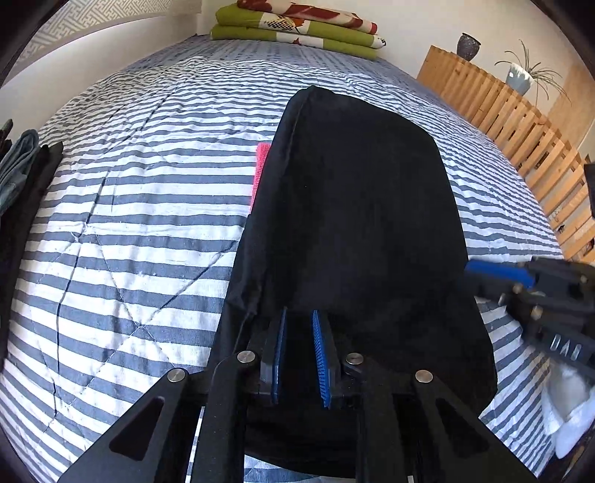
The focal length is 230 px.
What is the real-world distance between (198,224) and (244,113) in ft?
0.567

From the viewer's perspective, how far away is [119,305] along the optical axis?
4.11 inches

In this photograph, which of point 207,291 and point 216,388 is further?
point 207,291

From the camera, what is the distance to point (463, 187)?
9.52 inches

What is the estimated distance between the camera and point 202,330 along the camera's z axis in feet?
0.357

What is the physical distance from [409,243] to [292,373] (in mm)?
114

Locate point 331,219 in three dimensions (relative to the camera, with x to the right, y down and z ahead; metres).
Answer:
(0.022, -0.022, 0.142)

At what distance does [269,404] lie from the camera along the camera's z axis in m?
0.060

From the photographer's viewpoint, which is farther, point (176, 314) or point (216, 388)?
point (176, 314)

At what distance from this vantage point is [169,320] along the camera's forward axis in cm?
10.7

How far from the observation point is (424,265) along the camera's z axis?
143 millimetres

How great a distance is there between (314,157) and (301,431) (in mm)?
174

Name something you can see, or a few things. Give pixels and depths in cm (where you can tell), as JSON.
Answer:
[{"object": "pink strip", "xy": [260, 171]}, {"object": "striped quilt", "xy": [141, 207], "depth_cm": 14.2}, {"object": "black pants", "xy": [356, 230], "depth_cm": 14.2}]

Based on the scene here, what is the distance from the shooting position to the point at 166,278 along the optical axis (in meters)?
0.119

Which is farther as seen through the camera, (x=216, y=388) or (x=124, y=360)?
(x=124, y=360)

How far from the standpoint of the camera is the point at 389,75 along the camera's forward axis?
2.186 ft

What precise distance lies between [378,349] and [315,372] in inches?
1.50

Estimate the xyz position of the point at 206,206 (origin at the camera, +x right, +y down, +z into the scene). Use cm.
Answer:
(-6.3, -3.4, 15.0)
